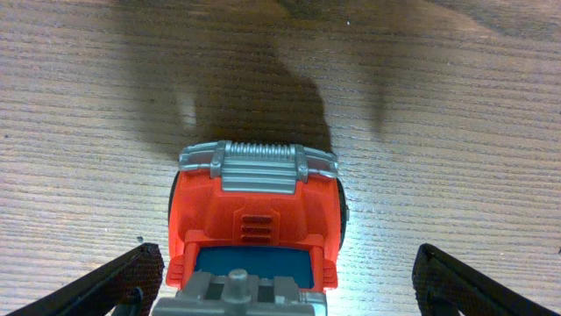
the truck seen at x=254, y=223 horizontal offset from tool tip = left: 8 millimetres
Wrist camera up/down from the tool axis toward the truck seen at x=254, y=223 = up
